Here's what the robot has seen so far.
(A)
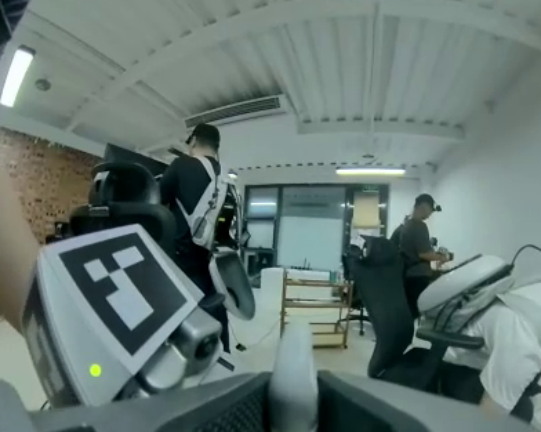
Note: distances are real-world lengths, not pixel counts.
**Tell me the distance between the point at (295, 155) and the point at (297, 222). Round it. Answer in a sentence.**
In the real scene, the point at (295, 155) and the point at (297, 222) are separated by 5 feet, point to point.

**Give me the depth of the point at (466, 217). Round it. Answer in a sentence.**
In camera coordinates, the point at (466, 217) has a depth of 7 feet.

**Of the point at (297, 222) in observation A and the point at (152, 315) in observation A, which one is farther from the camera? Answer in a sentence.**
Comparing how far the point at (152, 315) in observation A and the point at (297, 222) in observation A are from the camera, the farther is the point at (297, 222) in observation A.

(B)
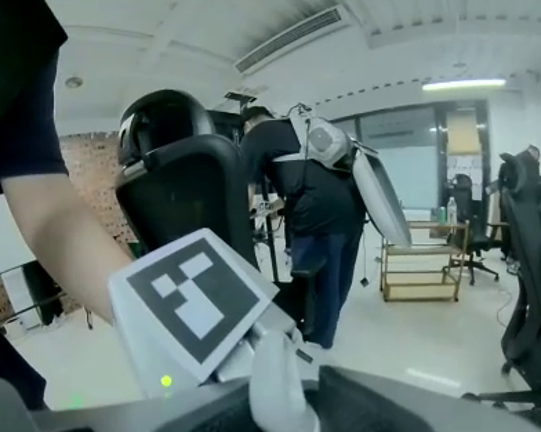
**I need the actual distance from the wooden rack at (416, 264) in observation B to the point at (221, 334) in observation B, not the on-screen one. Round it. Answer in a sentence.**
The 3D distance between the wooden rack at (416, 264) in observation B and the point at (221, 334) in observation B comes to 9 feet.

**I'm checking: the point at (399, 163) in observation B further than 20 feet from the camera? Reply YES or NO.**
NO

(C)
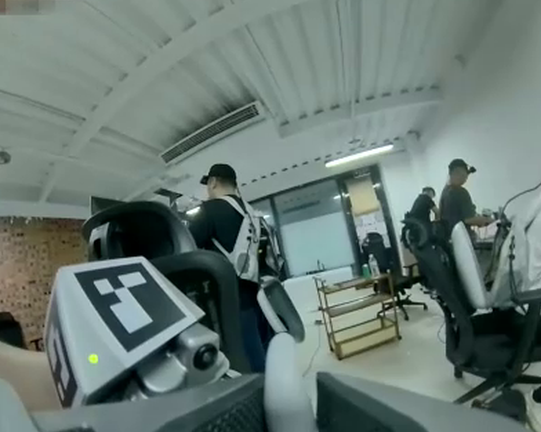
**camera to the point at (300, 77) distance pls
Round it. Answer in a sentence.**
Measured from the camera, the point at (300, 77) is 7 feet away.

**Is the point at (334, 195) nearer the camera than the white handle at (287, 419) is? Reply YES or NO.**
NO

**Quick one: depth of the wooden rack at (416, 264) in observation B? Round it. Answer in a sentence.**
The estimated depth of the wooden rack at (416, 264) in observation B from the camera is 7 feet.

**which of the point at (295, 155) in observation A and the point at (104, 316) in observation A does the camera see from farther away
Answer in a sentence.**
As for the point at (295, 155) in observation A and the point at (104, 316) in observation A, the farther away is the point at (295, 155) in observation A.

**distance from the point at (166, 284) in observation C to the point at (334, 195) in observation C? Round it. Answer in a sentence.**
The distance separating the point at (166, 284) in observation C and the point at (334, 195) in observation C is roughly 15 feet.

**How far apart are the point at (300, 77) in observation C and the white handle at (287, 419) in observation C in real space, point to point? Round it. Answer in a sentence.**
The actual distance between the point at (300, 77) in observation C and the white handle at (287, 419) in observation C is close to 9 feet.

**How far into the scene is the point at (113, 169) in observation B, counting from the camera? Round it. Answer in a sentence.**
From where the picture was taken, the point at (113, 169) in observation B is about 10 feet away.

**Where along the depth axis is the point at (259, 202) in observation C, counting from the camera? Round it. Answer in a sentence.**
The point at (259, 202) in observation C lies at roughly 16 feet from the camera.

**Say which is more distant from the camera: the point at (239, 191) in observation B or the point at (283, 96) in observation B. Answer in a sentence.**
From the camera's viewpoint, the farther of the point at (239, 191) in observation B and the point at (283, 96) in observation B is the point at (283, 96) in observation B.

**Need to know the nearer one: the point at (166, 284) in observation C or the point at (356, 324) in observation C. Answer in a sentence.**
Depth-wise, of the point at (166, 284) in observation C and the point at (356, 324) in observation C, the nearer is the point at (166, 284) in observation C.

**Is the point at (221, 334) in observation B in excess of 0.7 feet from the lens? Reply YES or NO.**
NO

